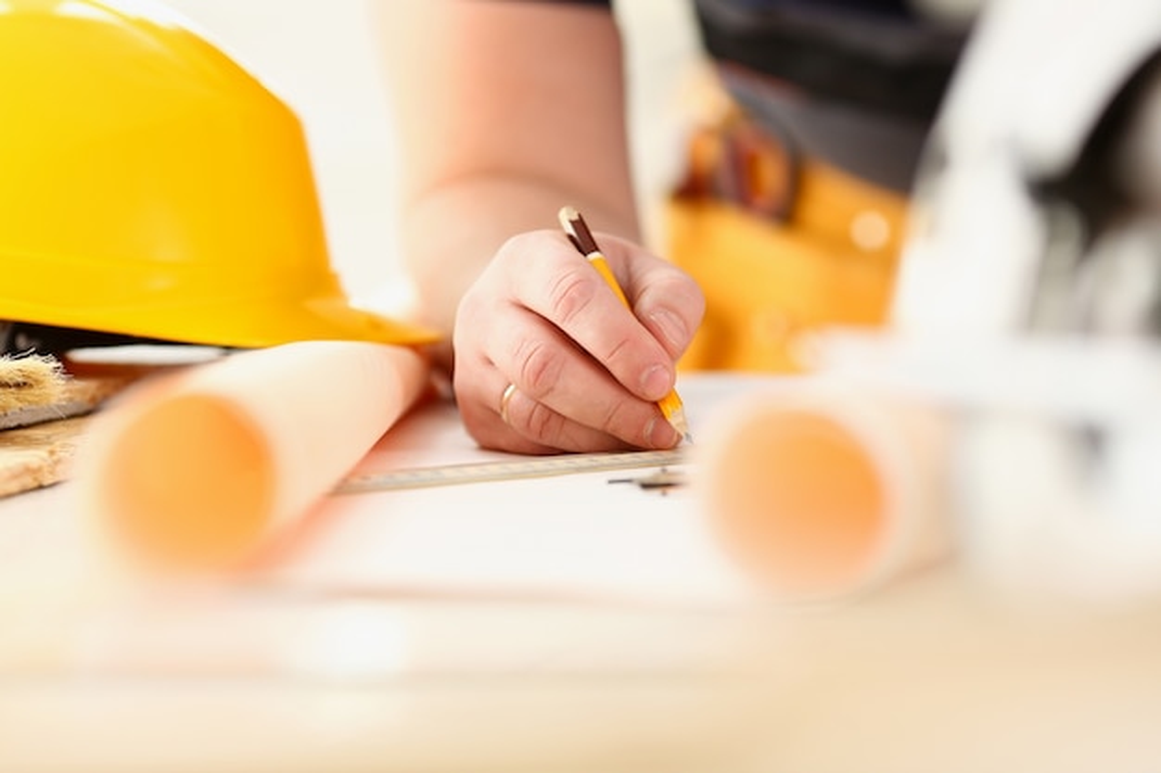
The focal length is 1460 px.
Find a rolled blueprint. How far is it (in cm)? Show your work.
Position in the image: (236, 449)
Opposite edges: (91, 516), (425, 360)
Size in pixels = sqrt((425 - 91)^2 + (516 - 360)^2) = 369 px
True size: about 11.1 cm
Depth = focal length * true size / size in pixels = 1460 * 11.1 / 369 = 43.9 cm
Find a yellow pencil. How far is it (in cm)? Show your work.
Position in the image: (611, 280)
Opposite edges: (566, 206), (690, 440)
Size in pixels = sqrt((690 - 566)^2 + (440 - 206)^2) = 265 px
True size: about 11.2 cm
Depth = focal length * true size / size in pixels = 1460 * 11.2 / 265 = 61.7 cm
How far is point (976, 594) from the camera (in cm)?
38.0
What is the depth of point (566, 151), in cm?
82.3
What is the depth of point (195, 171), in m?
0.631
